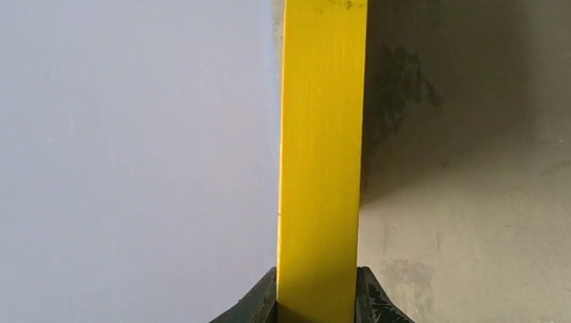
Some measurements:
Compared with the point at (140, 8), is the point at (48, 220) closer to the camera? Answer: yep
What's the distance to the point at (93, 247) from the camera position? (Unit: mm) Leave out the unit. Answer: 607
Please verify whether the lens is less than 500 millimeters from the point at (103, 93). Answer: nope
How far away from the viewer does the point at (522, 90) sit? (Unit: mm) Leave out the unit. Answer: 317
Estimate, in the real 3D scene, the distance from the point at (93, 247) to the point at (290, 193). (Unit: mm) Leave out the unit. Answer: 565
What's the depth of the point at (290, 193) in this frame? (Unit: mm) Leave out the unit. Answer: 109
